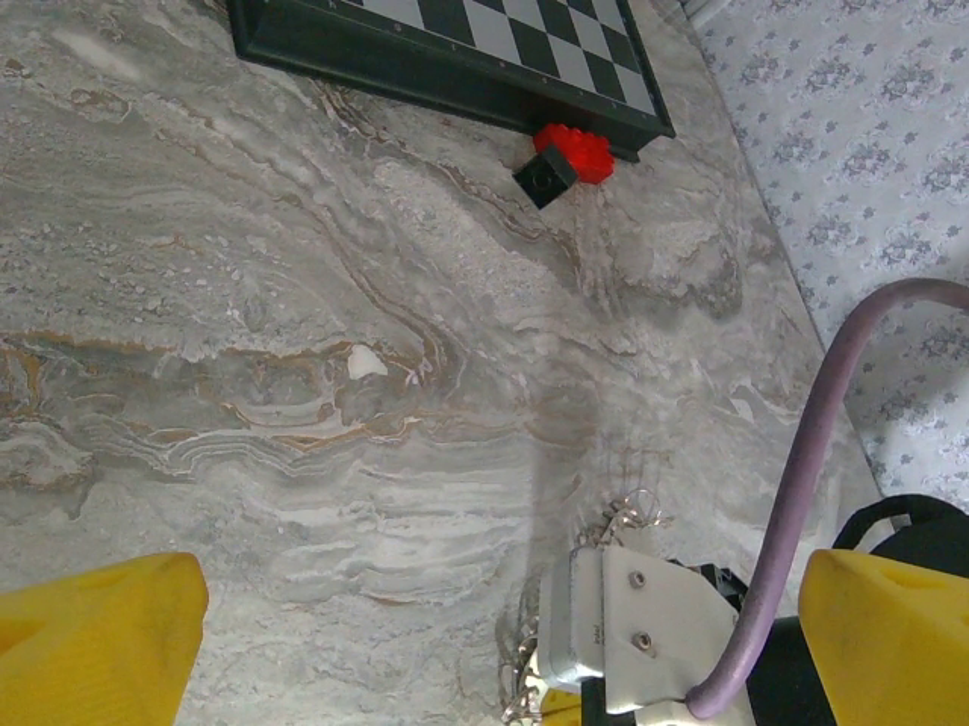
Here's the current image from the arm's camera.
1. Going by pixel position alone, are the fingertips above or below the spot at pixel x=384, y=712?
above
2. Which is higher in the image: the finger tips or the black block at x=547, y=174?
the black block at x=547, y=174
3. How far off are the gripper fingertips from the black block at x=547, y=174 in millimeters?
354 mm
